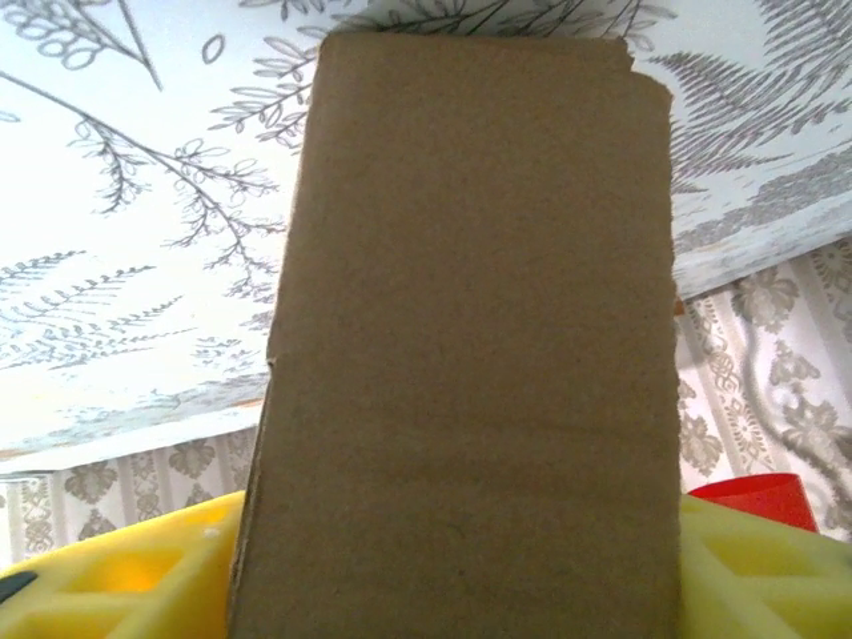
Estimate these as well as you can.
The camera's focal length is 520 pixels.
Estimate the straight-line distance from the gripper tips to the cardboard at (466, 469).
0.033 metres
